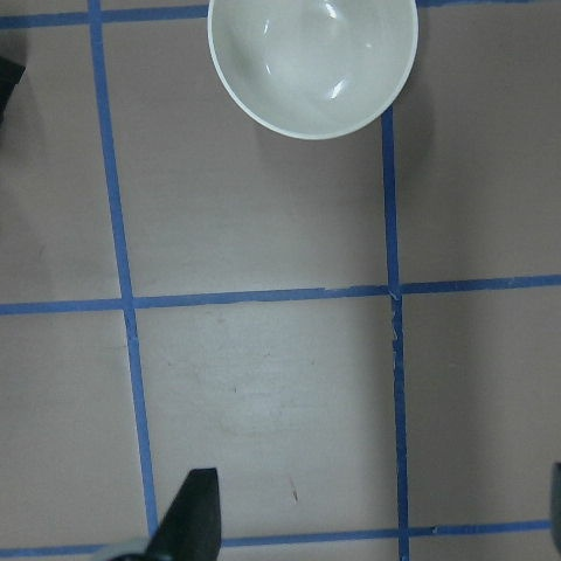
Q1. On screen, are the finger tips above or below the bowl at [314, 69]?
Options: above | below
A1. below

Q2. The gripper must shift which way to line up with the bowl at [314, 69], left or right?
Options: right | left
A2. left

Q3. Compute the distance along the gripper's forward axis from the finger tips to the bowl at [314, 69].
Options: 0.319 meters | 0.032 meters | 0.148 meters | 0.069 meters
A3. 0.319 meters

